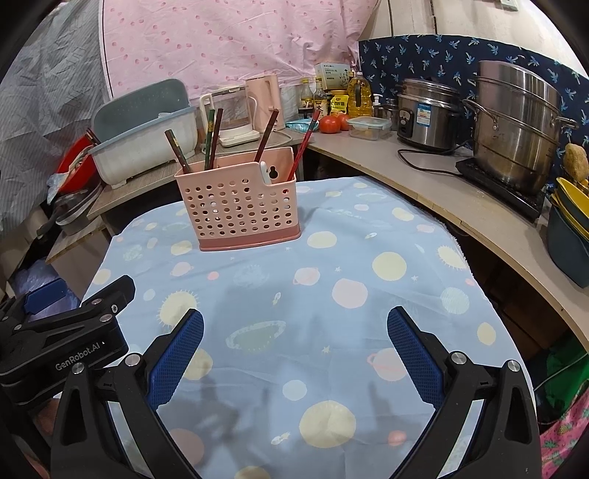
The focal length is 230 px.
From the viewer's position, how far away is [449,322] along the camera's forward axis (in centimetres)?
23.5

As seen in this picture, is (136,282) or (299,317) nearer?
(299,317)

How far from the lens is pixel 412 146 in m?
0.698

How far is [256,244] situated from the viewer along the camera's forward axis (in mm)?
386

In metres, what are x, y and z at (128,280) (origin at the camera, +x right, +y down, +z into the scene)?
(-0.122, 0.023, 0.132)

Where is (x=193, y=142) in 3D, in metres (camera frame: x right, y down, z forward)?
(-0.356, -0.362, 0.671)

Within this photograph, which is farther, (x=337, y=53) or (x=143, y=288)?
(x=337, y=53)

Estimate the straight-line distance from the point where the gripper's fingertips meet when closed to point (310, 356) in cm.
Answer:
13.1

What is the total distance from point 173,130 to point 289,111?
2.088 ft

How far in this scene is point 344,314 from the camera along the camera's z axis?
0.882 ft

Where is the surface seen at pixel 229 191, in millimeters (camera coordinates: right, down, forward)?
(-99, -83, 323)

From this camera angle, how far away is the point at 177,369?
6.8cm

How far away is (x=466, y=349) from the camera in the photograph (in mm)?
201

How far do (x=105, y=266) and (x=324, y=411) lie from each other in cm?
49.9

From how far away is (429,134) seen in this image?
2.017 ft

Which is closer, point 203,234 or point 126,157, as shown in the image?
point 203,234

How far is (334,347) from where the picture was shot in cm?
23.6

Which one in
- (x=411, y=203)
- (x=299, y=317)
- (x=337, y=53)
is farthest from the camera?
(x=337, y=53)

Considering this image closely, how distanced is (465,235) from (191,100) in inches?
41.93

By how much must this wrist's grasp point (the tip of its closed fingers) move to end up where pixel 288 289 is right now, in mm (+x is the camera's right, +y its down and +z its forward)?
(-12, 20, 179)

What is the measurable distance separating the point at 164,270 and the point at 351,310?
314mm

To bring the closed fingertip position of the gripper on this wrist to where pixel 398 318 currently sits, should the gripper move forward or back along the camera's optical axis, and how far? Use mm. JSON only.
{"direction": "back", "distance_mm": 38}

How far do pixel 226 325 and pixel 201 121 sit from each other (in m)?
0.761

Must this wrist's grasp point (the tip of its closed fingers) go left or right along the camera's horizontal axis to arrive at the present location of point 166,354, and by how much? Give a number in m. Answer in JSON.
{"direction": "left", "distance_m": 0.046}

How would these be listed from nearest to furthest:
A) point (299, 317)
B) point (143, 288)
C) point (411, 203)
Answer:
point (299, 317)
point (143, 288)
point (411, 203)

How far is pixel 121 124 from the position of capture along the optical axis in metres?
0.613

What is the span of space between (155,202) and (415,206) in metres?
0.746
